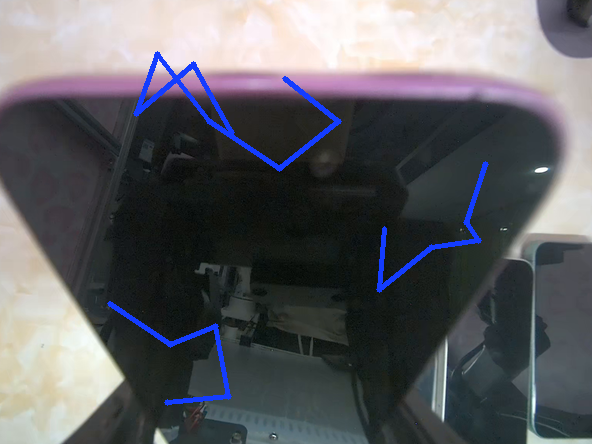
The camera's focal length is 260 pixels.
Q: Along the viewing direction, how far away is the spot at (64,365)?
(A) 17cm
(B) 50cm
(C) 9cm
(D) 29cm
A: A
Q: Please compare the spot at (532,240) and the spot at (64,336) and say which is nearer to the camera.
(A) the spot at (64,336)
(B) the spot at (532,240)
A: A
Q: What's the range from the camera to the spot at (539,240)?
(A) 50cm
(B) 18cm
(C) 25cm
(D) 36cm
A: C
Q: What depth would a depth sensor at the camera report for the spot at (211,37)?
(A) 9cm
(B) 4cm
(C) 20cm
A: C
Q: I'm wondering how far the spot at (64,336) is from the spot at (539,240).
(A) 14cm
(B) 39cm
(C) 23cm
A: B
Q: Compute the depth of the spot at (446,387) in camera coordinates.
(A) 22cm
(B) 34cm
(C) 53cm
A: A
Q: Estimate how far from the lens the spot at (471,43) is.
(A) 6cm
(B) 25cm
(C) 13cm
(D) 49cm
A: B
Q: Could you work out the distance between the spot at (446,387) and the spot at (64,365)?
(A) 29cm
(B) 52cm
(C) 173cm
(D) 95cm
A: A
